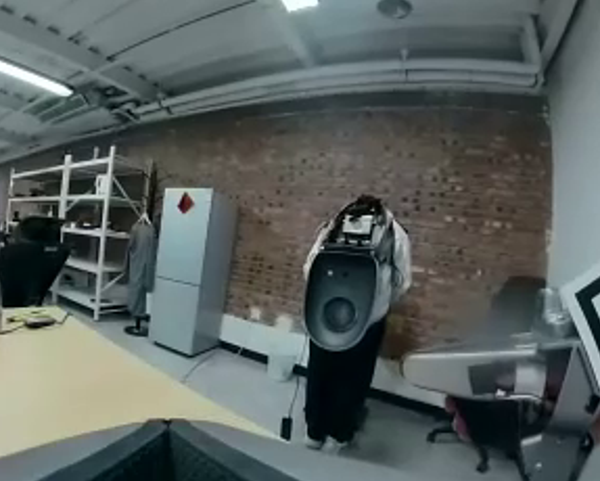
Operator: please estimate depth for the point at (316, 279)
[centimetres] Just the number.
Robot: 160.1
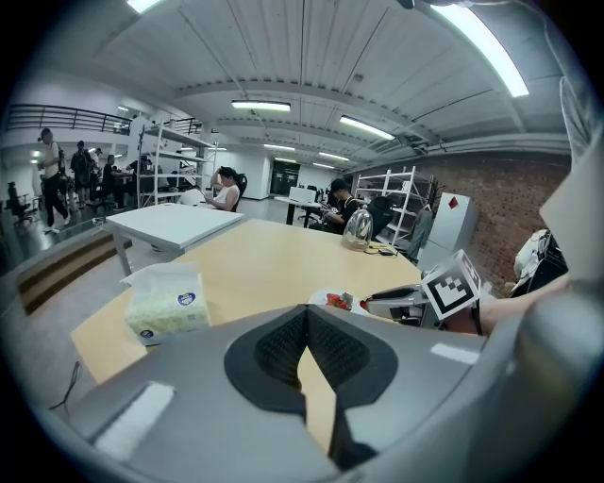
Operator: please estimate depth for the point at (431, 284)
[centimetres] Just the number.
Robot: 15.2
